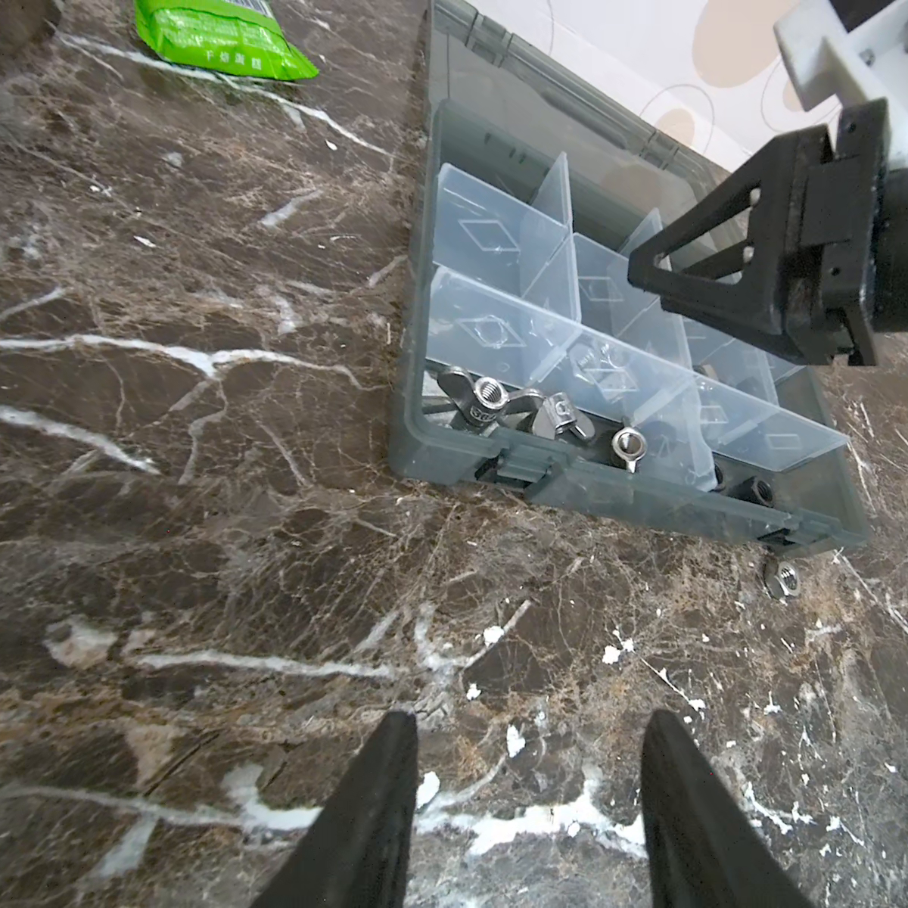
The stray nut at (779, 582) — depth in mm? 319
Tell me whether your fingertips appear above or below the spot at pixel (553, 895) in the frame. Above.
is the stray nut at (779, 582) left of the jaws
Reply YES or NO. NO.
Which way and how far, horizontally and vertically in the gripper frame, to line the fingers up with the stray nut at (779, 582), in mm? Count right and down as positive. 160, 123
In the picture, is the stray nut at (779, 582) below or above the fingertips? Above.
